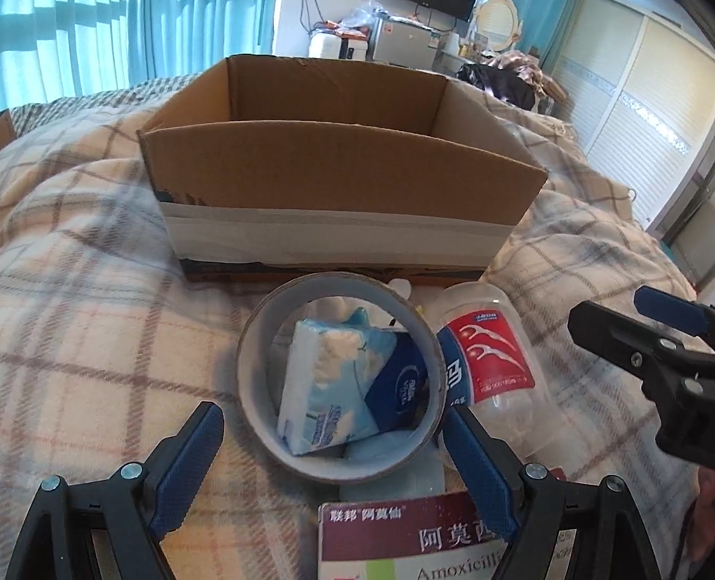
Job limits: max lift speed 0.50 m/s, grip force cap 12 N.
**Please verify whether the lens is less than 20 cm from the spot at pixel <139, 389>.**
Yes.

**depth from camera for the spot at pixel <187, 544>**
6.3 cm.

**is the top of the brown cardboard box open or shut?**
The top of the box is open.

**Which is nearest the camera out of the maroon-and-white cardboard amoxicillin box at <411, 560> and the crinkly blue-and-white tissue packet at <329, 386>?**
The maroon-and-white cardboard amoxicillin box.

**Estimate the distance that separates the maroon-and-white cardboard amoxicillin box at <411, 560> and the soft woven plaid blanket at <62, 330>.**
15.8 cm.

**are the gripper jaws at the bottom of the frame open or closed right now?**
The gripper is open.

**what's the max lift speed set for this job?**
0.50 m/s

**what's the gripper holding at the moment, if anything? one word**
Nothing

